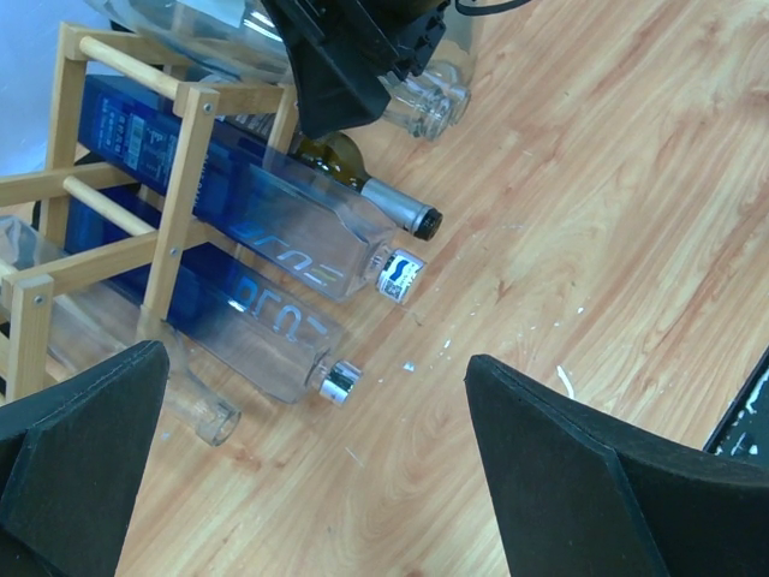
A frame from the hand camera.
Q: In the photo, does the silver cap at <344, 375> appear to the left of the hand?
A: no
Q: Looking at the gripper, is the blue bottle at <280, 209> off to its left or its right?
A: The lateral correction needed for the blue bottle at <280, 209> is to the left.
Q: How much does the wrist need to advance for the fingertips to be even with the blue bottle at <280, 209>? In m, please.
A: The remaining forward travel before the fingers are even with the blue bottle at <280, 209> is 0.195m.
